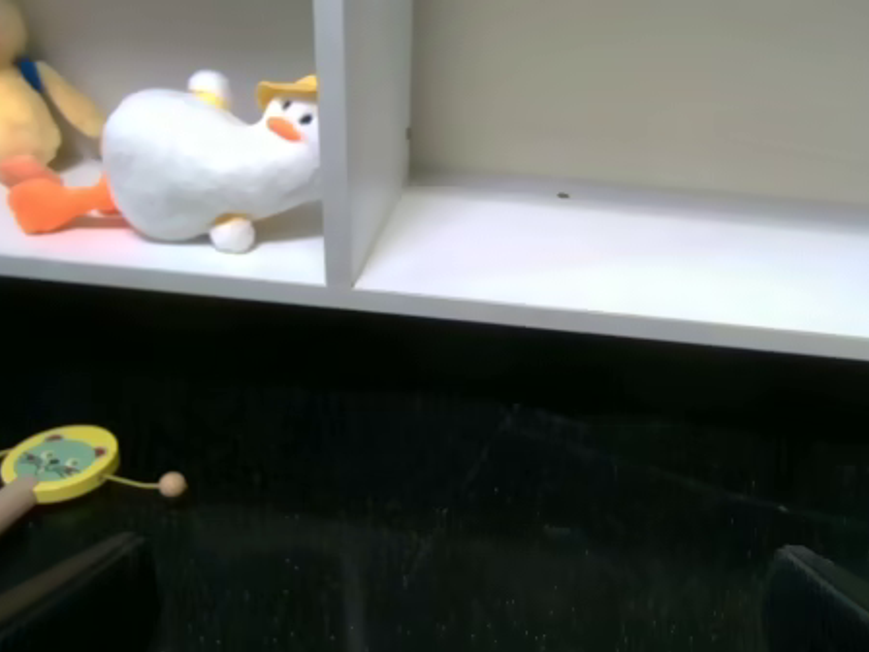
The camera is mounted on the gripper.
Input: In the camera image, does the white divider at (363, 136) fail to be on the gripper's right? Format: JSON
Output: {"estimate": "yes"}
Input: If the white divider at (363, 136) slides left in the image, does the sideways gap between it and the rattle drum at (37, 474) get smaller? Format: JSON
Output: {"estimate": "yes"}
Input: Which side edge of the image, right or left, would the rattle drum at (37, 474) reach if pushed sideways along the longest route out? Format: JSON
Output: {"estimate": "right"}
Input: Using screen coordinates where y increases downward, is the dy needed to move a cursor from the rattle drum at (37, 474) to the white divider at (363, 136) positive or negative? Format: JSON
Output: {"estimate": "negative"}
Input: If you cropped rows off the top of the photo one at a time, which of the rattle drum at (37, 474) or the white divider at (363, 136) would disappear first? Format: JSON
Output: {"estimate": "the white divider"}
